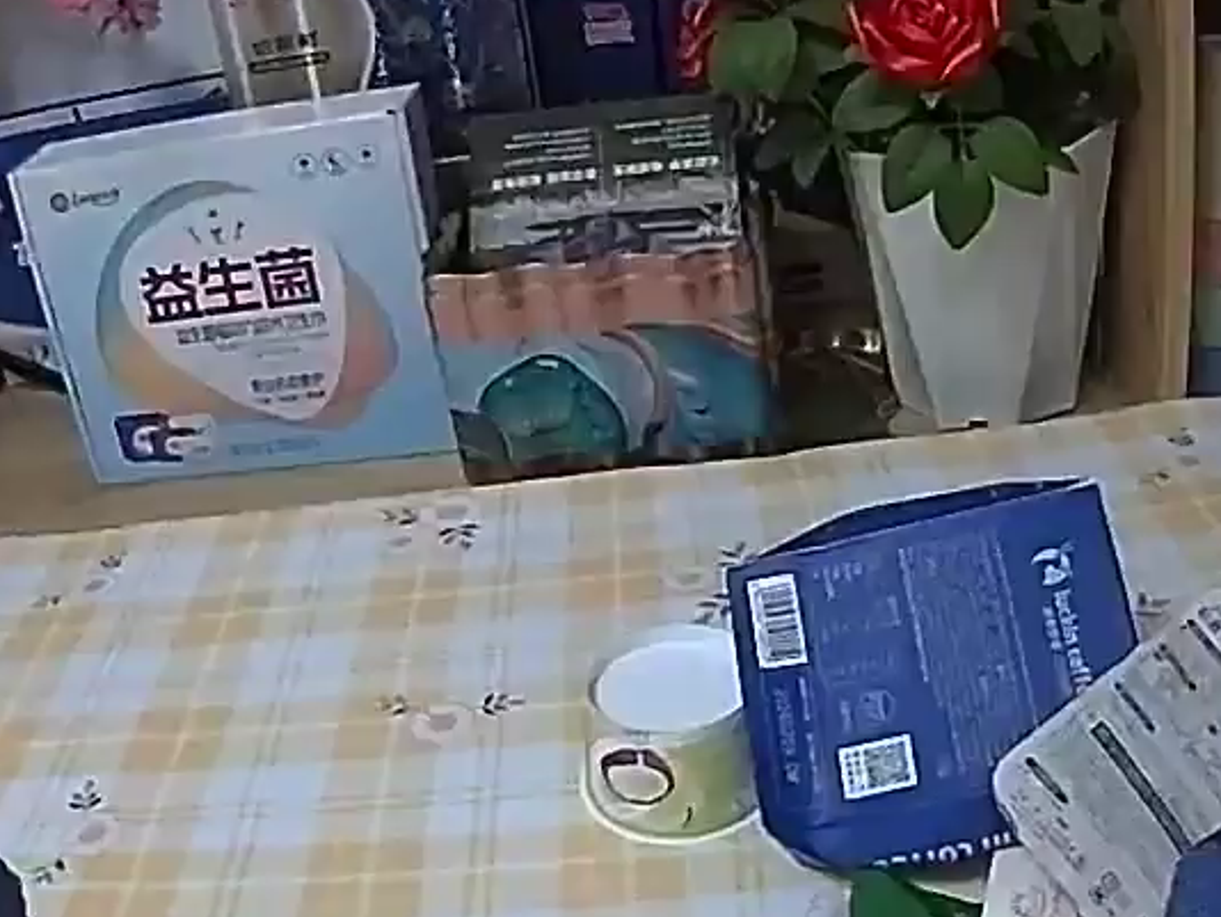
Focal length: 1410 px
Is a gripper opening of 3 centimetres too small to fit around the cup?
A. Yes
B. No
A
Taking the cup as the fixed target, in which direction, right or left, must the printed white wrapper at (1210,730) travel within the frame?
A. left
B. right
A
